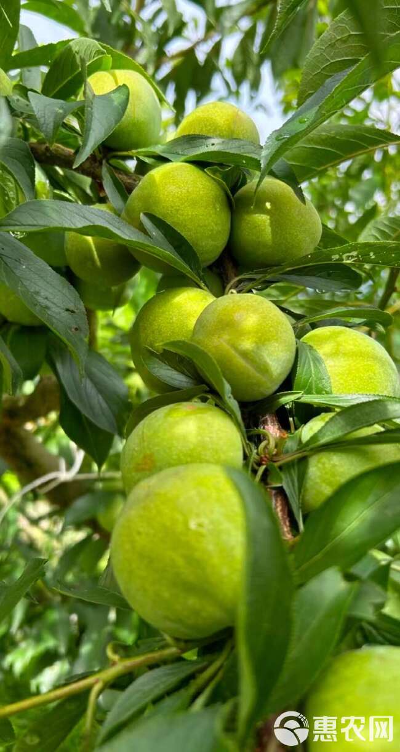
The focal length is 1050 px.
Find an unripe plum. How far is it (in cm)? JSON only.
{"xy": [182, 551], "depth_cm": 29.2}
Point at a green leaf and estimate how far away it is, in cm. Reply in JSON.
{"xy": [261, 605], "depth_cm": 26.2}
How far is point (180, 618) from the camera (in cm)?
29.7
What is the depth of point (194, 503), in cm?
29.7
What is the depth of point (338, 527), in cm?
31.5
